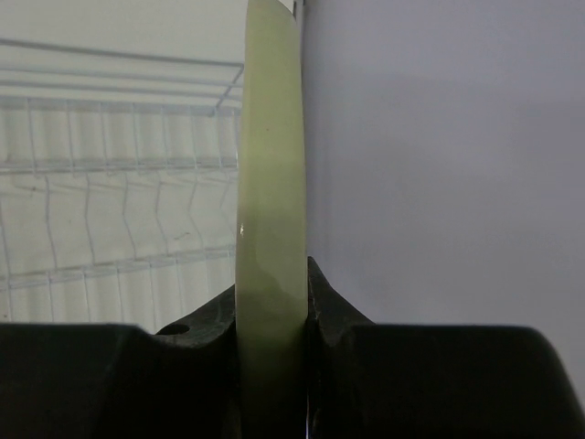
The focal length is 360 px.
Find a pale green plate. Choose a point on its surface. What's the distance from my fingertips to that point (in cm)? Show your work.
Where the fingertips would meet: at (287, 262), depth: about 14.9 cm
Pale green plate: at (270, 175), depth: about 8.6 cm
Forward = object depth - fingertip depth = 8.6 - 14.9 = -6.3 cm
Right of the fingertips: about -0.2 cm
Down from the fingertips: about -2.9 cm
Total distance = sqrt(forward^2 + right^2 + down^2) = sqrt((-6.3)^2 + (-0.2)^2 + (-2.9)^2) = 6.9 cm
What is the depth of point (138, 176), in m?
0.40
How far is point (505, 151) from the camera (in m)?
0.25
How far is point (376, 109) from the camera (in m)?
0.38
